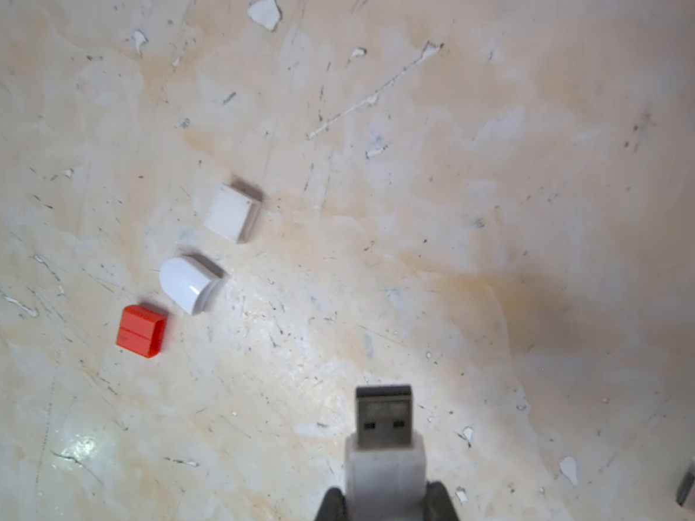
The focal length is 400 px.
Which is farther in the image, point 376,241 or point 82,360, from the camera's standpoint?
point 82,360

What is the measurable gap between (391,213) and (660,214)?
0.307 ft

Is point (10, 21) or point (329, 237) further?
point (10, 21)

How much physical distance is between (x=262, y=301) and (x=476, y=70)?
11.6 cm

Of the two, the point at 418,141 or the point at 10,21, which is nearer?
the point at 418,141

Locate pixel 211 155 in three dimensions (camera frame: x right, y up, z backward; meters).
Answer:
(-0.054, 0.039, -0.170)

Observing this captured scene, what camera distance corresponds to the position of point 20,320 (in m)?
0.20

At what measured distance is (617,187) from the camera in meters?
0.13

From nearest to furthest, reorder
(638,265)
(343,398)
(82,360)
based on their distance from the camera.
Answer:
(638,265), (343,398), (82,360)

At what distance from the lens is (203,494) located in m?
0.18

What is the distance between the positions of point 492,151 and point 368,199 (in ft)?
0.16

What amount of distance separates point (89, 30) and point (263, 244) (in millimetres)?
113

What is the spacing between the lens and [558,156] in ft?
0.45

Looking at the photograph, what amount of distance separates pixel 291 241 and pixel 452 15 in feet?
0.32

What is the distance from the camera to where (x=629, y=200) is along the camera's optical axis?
13.0 cm

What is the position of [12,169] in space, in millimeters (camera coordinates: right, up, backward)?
(-150, 38, -195)

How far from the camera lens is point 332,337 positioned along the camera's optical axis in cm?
16.0

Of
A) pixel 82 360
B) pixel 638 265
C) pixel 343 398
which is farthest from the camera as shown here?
pixel 82 360

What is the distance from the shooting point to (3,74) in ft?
0.64

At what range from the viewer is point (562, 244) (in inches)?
5.37

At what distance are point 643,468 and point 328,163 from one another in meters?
0.16

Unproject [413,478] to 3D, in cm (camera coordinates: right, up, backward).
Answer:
(1.5, -4.4, -8.2)

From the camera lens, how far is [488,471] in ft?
0.48
